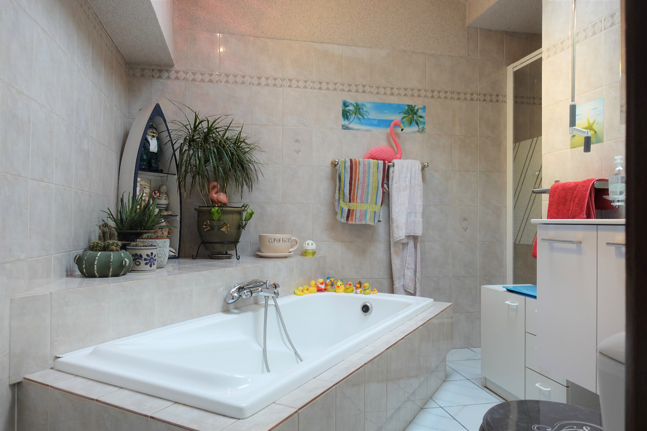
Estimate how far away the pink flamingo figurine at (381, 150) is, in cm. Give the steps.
Endpoints: (398, 119), (366, 158)
Physical size: about 33.7 cm
Apparent size = sqrt((398 - 366)^2 + (158 - 119)^2) = 50 px
Focal length: about 430 px
Distance = focal length * physical size / apparent size = 430 * 33.7 / 50 = 289.8 cm
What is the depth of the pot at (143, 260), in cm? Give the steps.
Endpoints: (126, 249), (157, 249)
Physical size: about 13.8 cm
Apparent size = 157 - 126 = 31 px
Distance = focal length * physical size / apparent size = 430 * 13.8 / 31 = 191.4 cm
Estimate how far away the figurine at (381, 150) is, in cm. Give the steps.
Endpoints: (399, 119), (366, 158)
Physical size: about 33.8 cm
Apparent size = sqrt((399 - 366)^2 + (158 - 119)^2) = 51 px
Distance = focal length * physical size / apparent size = 430 * 33.8 / 51 = 285.0 cm
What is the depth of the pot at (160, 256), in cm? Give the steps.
Endpoints: (137, 241), (169, 241)
Physical size: about 15.3 cm
Apparent size = 169 - 137 = 32 px
Distance = focal length * physical size / apparent size = 430 * 15.3 / 32 = 205.6 cm
